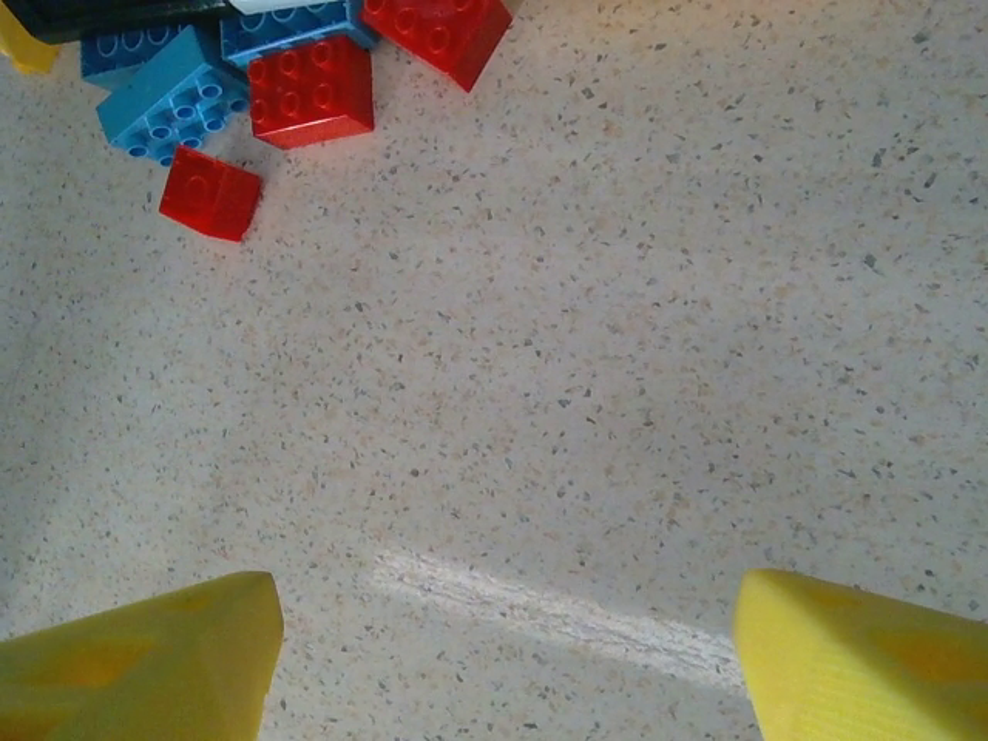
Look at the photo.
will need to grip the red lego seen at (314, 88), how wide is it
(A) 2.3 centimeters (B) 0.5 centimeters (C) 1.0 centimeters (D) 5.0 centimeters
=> (D) 5.0 centimeters
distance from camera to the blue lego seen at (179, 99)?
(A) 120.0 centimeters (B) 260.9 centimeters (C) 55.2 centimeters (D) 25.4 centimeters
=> (D) 25.4 centimeters
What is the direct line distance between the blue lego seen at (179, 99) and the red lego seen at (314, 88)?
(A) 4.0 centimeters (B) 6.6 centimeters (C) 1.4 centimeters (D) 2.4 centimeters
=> (B) 6.6 centimeters
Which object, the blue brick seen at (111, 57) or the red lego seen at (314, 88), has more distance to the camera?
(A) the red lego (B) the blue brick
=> (B) the blue brick
